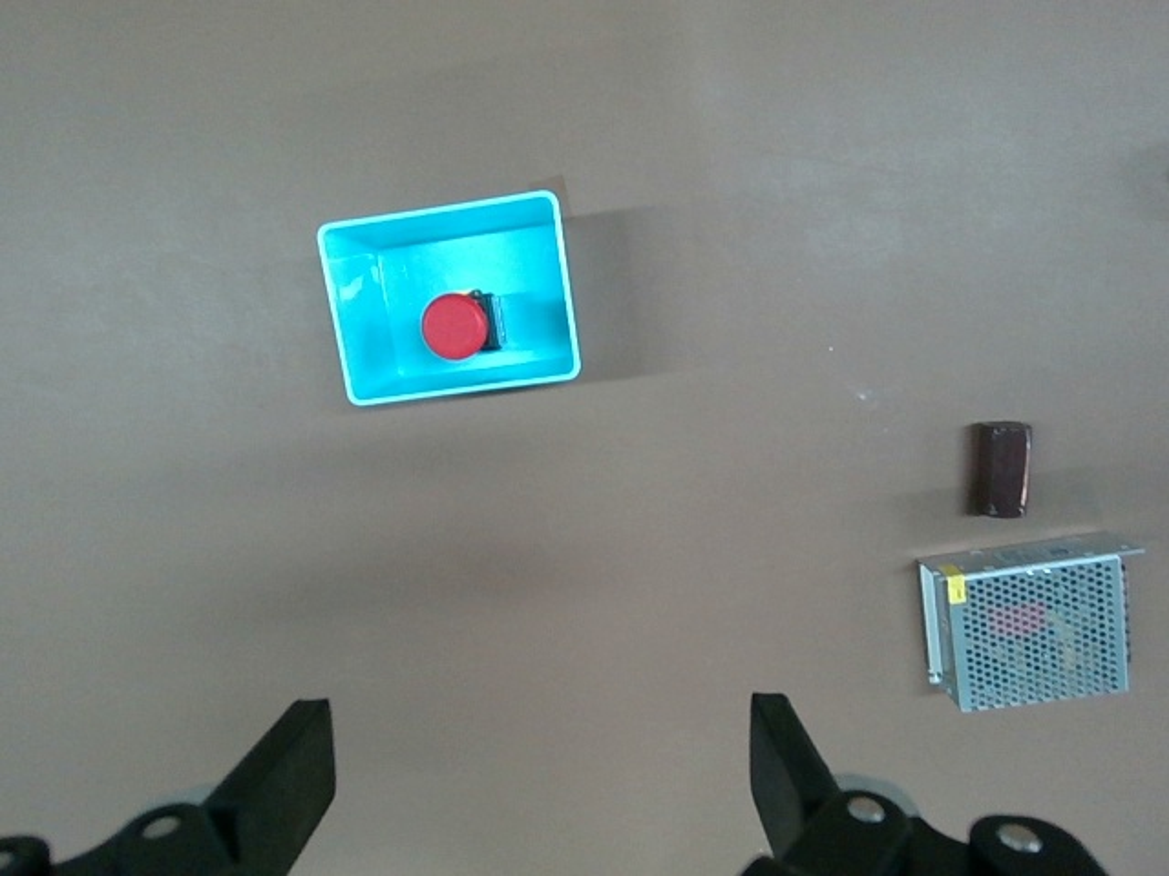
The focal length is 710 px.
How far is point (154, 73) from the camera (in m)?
0.47
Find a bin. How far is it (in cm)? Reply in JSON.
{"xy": [441, 216], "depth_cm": 42.4}
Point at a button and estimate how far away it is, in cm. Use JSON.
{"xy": [453, 327], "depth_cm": 41.9}
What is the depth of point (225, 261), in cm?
49.7
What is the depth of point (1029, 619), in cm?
46.9
